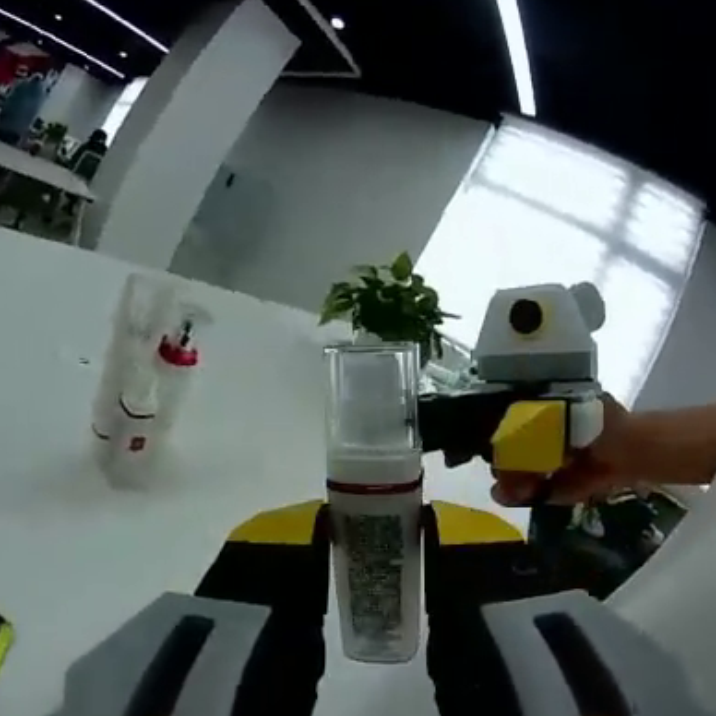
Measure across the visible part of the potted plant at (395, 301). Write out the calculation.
True span ≈ 33.4 cm
Endpoints: (344, 280), (444, 323)
Apparent span = √((444 - 344)² + (323 - 280)²) = 109 px
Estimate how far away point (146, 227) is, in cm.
228.8
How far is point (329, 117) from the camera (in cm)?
305.2
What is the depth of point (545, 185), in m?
2.38
